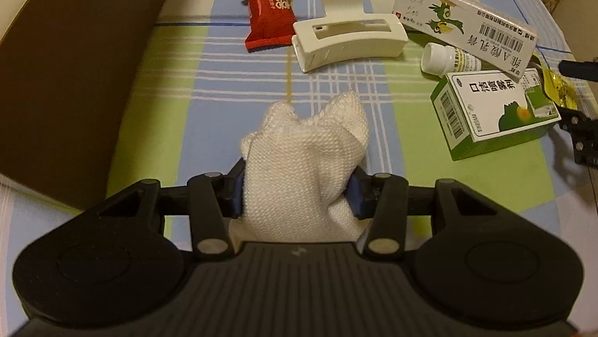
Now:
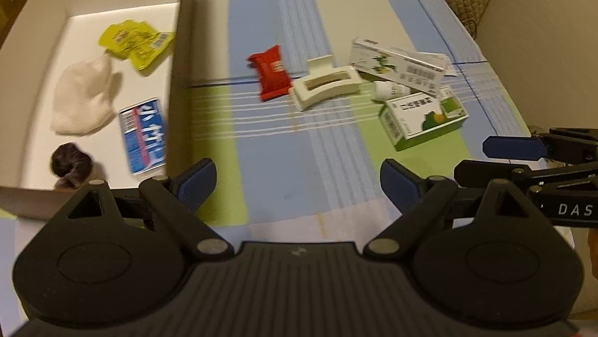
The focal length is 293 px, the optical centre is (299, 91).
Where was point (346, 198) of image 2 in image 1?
hidden
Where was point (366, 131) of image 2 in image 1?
[406, 120]
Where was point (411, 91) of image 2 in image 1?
[483, 66]
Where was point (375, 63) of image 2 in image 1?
[432, 14]
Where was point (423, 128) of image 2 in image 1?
[501, 127]
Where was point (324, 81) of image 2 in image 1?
[347, 30]
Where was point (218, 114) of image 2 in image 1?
[179, 63]
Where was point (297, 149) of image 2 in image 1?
hidden
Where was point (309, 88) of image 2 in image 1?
[320, 35]
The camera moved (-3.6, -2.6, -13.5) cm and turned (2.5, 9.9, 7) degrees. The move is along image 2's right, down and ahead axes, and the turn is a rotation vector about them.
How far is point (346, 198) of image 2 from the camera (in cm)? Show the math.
Match in image 1: hidden, so can't triangulate
Depth ≈ 28.8 cm
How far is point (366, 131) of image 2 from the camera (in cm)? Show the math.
Match in image 1: (406, 120)
Lens distortion: too large to triangulate
Depth ≈ 34.2 cm
